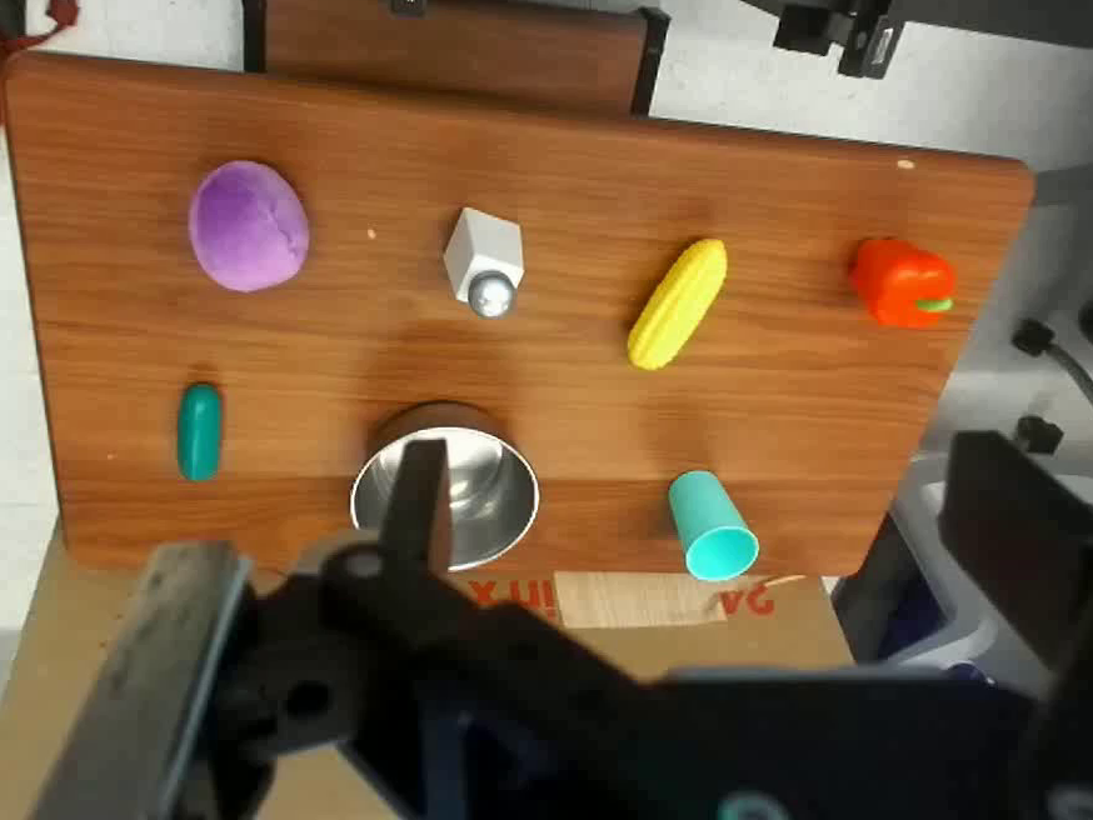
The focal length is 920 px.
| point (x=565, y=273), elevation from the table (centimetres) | 0.0 |
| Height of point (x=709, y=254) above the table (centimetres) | 1.8 |
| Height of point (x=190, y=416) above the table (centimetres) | 2.2 |
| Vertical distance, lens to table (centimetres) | 49.3 |
